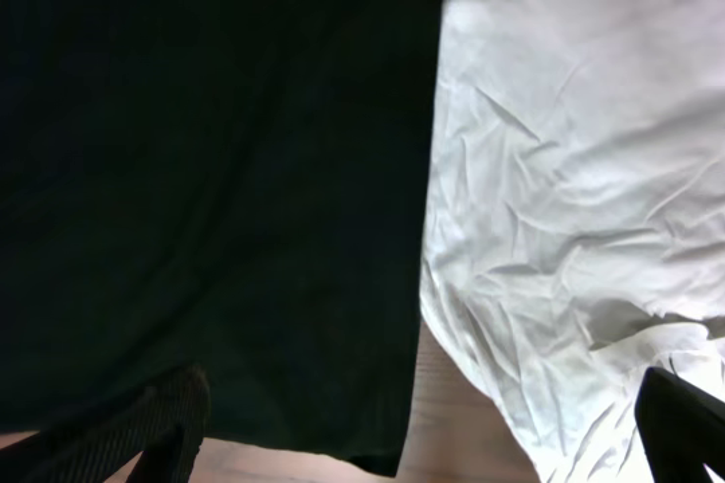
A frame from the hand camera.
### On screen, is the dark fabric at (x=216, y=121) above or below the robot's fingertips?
The dark fabric at (x=216, y=121) appears above the robot's fingertips in the photo.

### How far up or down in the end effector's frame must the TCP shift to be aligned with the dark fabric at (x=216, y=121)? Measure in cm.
For the arm to point straight at the dark fabric at (x=216, y=121), its up/down shift in the gripper's frame is 2.4 centimeters up.

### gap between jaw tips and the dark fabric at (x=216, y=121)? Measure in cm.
The distance from the fingertips to the dark fabric at (x=216, y=121) is 25.5 centimeters.

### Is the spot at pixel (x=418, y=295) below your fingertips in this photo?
No.

